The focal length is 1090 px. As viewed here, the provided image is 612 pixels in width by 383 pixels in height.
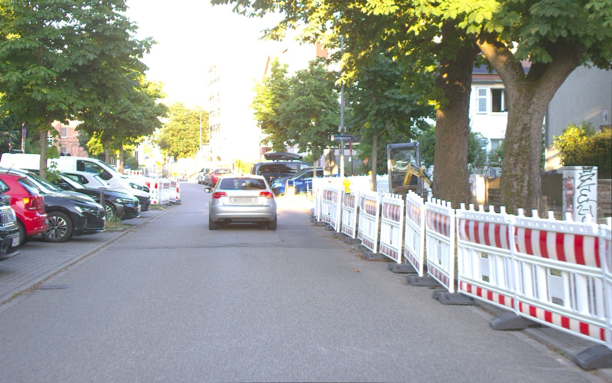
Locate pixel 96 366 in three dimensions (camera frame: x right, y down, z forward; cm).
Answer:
(-162, 139, 852)

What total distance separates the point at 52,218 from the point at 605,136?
1595 cm

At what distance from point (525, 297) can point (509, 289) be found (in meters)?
0.55

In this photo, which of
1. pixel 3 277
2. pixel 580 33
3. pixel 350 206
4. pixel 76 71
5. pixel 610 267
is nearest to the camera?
pixel 610 267

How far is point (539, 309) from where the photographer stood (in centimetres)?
1033

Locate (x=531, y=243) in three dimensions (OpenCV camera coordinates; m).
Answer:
(2.17, 0.52, 10.40)

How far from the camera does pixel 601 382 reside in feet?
26.7

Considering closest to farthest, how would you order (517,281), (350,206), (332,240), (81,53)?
(517,281) < (332,240) < (350,206) < (81,53)

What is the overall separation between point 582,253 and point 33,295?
7079mm

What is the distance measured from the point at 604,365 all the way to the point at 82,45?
21224 millimetres

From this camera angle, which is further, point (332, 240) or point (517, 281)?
point (332, 240)

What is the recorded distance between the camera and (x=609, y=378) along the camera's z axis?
8.30m

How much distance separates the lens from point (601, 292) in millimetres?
8949

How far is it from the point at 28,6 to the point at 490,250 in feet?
56.8

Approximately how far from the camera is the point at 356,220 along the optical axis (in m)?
24.7

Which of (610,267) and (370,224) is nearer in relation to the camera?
(610,267)

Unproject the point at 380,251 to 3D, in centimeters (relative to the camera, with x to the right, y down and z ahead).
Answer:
(133, 110, 1904)

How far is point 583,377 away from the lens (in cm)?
832

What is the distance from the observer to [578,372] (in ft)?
28.0

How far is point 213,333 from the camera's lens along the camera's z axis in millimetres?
9953

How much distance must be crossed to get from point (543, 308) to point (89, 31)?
64.5 ft

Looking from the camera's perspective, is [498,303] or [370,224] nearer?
[498,303]

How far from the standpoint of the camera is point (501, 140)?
184 feet
